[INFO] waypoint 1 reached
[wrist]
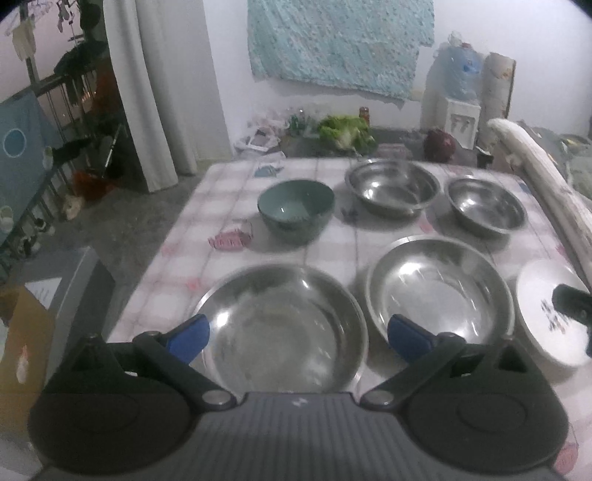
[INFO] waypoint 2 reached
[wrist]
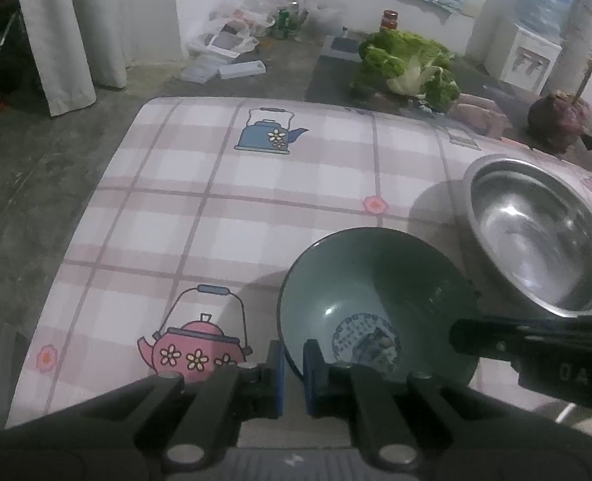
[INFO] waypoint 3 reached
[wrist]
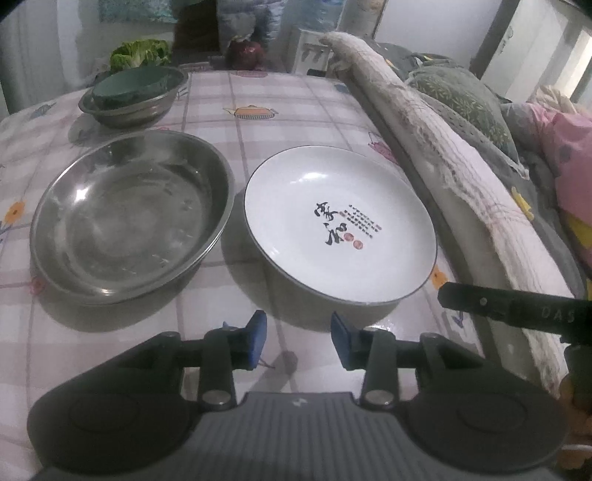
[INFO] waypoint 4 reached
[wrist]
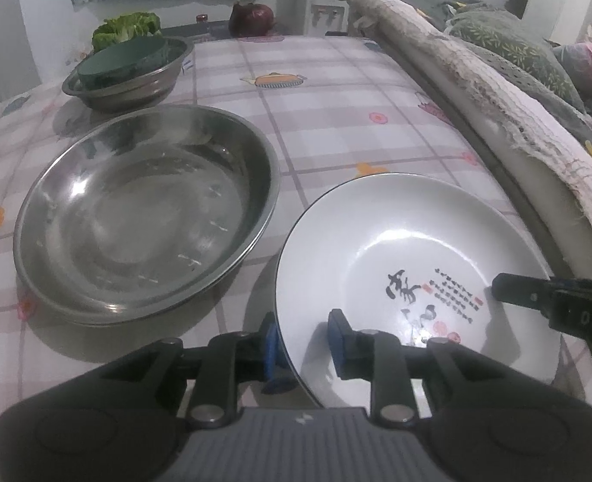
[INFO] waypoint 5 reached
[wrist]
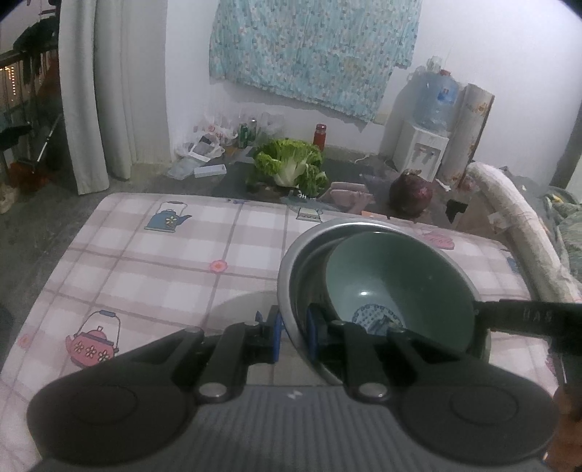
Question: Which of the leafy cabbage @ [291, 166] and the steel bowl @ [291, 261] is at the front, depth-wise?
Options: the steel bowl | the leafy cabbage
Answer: the steel bowl

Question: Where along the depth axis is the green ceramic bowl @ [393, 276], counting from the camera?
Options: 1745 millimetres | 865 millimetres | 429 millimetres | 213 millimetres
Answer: 213 millimetres

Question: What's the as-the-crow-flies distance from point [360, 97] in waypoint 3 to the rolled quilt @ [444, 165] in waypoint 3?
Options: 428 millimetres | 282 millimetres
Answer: 282 millimetres

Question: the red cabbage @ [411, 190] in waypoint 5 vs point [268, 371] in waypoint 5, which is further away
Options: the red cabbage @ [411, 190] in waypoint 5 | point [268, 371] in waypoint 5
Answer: the red cabbage @ [411, 190] in waypoint 5

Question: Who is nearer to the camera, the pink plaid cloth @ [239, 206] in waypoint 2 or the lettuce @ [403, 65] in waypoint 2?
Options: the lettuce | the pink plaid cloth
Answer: the pink plaid cloth

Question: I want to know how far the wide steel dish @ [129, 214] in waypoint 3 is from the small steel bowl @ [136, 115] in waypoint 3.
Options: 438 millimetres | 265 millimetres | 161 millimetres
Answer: 161 millimetres

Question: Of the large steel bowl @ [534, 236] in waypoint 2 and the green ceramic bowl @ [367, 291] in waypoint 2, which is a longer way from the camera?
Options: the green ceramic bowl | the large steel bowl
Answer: the large steel bowl

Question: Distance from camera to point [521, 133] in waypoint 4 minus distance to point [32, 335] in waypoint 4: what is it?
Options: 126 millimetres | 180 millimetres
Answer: 126 millimetres

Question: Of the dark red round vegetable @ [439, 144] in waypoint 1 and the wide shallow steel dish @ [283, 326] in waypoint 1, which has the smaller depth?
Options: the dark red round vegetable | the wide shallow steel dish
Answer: the wide shallow steel dish

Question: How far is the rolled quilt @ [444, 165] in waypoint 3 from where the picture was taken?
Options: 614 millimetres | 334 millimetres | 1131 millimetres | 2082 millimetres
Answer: 334 millimetres

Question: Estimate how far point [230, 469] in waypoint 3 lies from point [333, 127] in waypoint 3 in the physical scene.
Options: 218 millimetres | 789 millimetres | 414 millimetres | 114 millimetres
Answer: 414 millimetres

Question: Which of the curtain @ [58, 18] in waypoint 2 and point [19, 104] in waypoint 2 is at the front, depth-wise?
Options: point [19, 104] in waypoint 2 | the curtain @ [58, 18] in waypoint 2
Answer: the curtain @ [58, 18] in waypoint 2

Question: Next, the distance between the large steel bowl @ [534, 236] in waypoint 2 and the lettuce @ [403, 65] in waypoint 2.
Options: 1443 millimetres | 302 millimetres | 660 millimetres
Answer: 302 millimetres

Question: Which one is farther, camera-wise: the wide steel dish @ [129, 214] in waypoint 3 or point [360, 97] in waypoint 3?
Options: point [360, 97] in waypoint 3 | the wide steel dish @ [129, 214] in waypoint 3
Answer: point [360, 97] in waypoint 3

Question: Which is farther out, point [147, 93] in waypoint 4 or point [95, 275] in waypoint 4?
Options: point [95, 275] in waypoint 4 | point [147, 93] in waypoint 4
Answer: point [147, 93] in waypoint 4

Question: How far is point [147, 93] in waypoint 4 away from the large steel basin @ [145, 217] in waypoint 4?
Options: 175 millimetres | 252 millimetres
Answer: 175 millimetres

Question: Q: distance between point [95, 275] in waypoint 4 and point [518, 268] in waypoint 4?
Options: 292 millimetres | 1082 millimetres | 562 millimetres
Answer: 292 millimetres

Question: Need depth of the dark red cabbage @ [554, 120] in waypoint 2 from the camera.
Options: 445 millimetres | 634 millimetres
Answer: 445 millimetres

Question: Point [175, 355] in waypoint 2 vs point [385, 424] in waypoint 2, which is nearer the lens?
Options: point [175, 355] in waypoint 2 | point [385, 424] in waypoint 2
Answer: point [385, 424] in waypoint 2

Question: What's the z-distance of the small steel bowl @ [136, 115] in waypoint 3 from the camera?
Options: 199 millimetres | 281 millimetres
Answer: 281 millimetres

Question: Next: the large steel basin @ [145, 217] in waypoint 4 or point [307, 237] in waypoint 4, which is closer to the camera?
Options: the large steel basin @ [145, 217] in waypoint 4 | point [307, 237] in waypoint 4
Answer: point [307, 237] in waypoint 4

